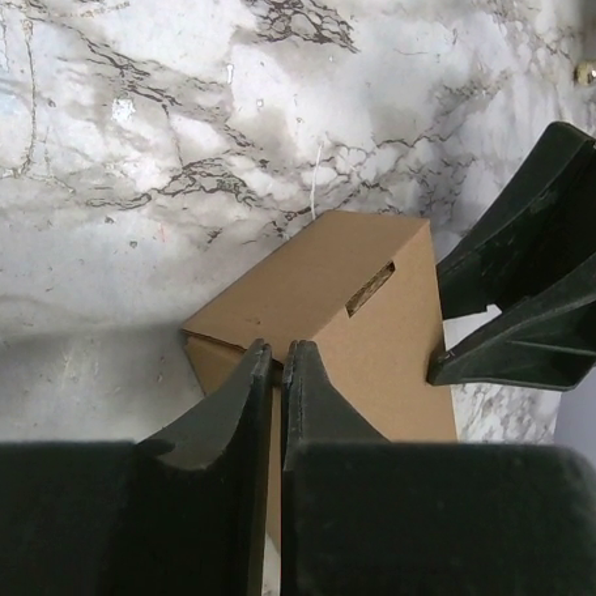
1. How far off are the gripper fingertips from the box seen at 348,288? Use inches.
1.4 inches, roughly.
